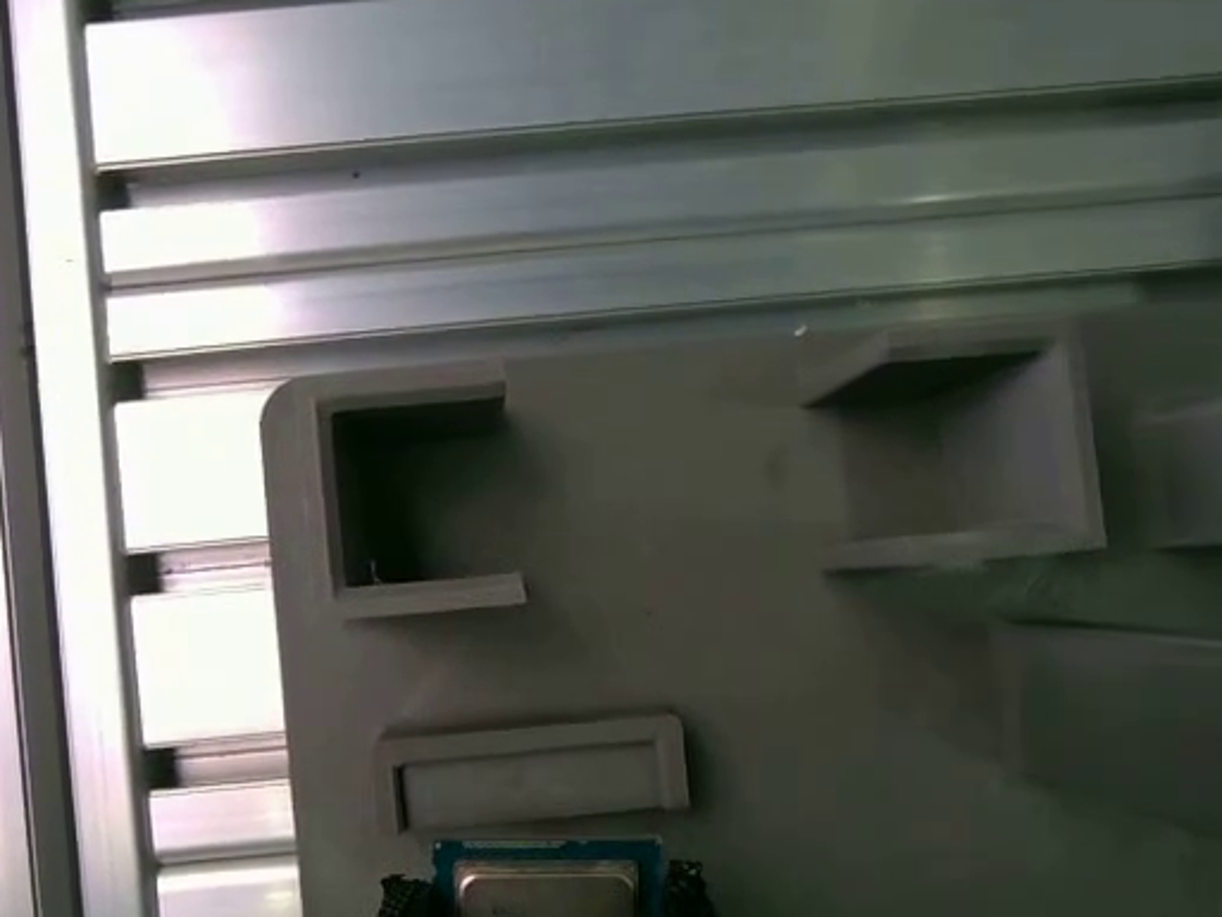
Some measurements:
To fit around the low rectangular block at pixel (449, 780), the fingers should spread 17 millimeters.
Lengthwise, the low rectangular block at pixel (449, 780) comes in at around 57 millimeters.
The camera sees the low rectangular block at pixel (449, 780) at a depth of 176 millimeters.
